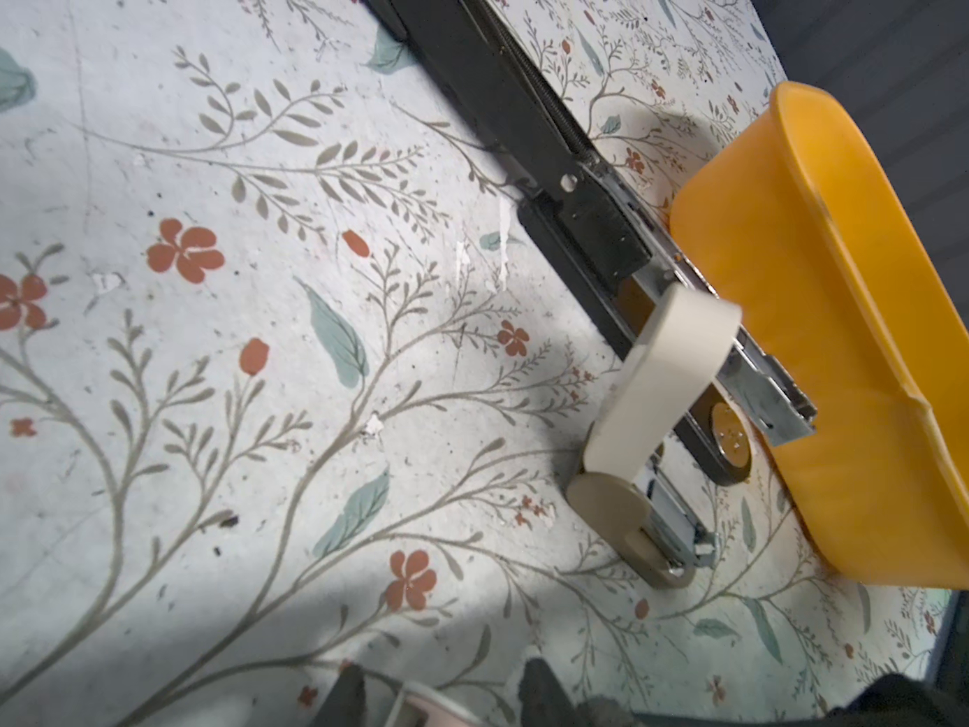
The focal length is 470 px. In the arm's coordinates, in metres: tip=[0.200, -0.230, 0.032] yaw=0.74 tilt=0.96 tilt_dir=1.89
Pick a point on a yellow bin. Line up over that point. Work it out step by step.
Yellow bin: pixel (913, 484)
Where the gripper would land: (385, 680)
Gap right in the image ≈ 0.213 m
Gap up in the image ≈ 0.061 m
Image right, in the arm's axes = (cos(yaw), sin(yaw)) = (cos(0.74), sin(0.74)) = (0.738, 0.674)
Image up, in the arm's axes = (-sin(yaw), cos(yaw)) = (-0.674, 0.738)
Move = gap right · image right + gap up · image up = 0.213 · (0.738, 0.674) + 0.061 · (-0.674, 0.738) = (0.116, 0.189) m
New position = tip + move = (0.200, -0.230) + (0.116, 0.189) = (0.316, -0.041) m
Length of the move = √(0.116² + 0.189²) = 0.222 m
Lined up already (within 0.02 m)? 0.222 ≥ 0.02, so no
